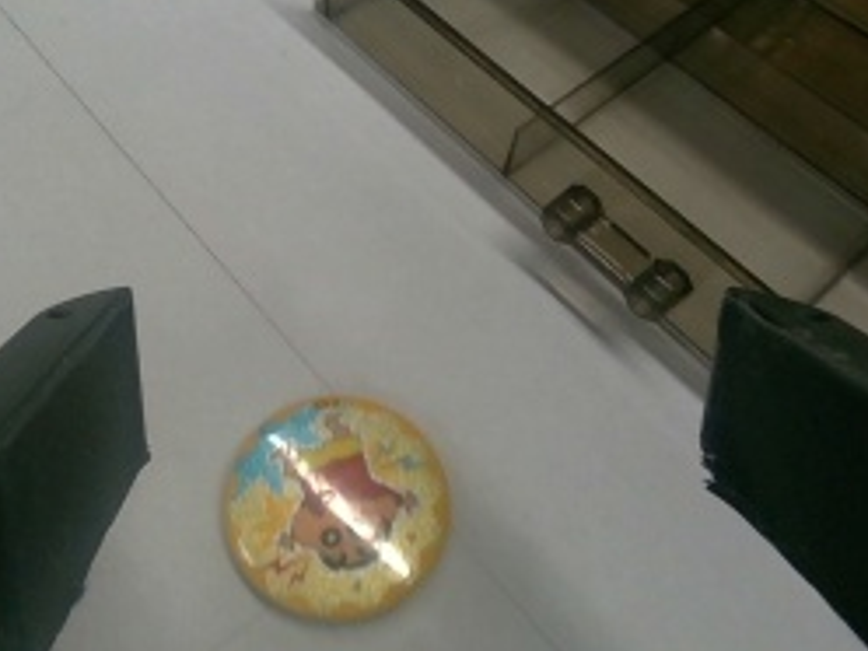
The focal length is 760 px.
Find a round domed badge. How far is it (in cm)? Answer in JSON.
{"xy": [337, 491], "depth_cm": 14.8}
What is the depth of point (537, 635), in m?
0.143
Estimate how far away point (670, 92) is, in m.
0.209
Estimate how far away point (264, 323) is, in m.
0.172
